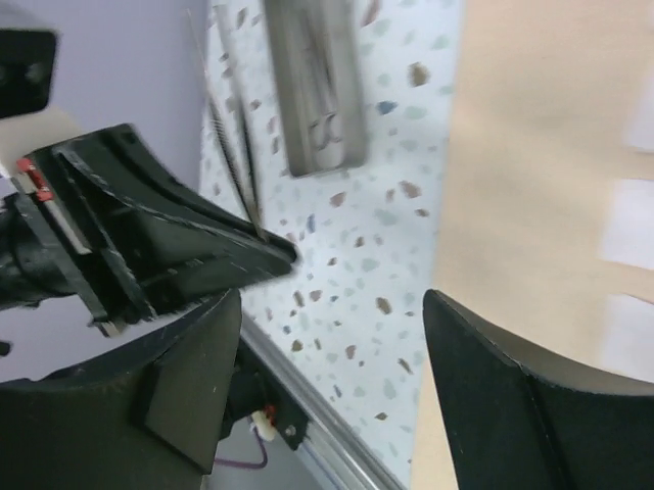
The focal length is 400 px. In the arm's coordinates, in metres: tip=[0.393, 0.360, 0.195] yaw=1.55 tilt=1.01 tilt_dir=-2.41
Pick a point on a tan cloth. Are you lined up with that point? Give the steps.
Tan cloth: pixel (553, 71)
Going straight down, the gripper lands at: (528, 240)
Error right in the picture ≈ 0.007 m
Error up in the picture ≈ 0.104 m
Picture right, in the arm's axes = (cos(yaw), sin(yaw)) = (cos(1.55), sin(1.55)) = (0.021, 1.000)
Picture up, in the arm's axes = (-sin(yaw), cos(yaw)) = (-1.000, 0.021)
Move = error right × picture right + error up × picture up = 0.007 × (0.021, 1.000) + 0.104 × (-1.000, 0.021) = (-0.104, 0.009) m
New position = tip + move = (0.393, 0.360) + (-0.104, 0.009) = (0.289, 0.369) m
Length of the move = √((-0.104)² + 0.009²) = 0.104 m
Lined up (within 0.02 m)? 0.104 ≥ 0.02, so no
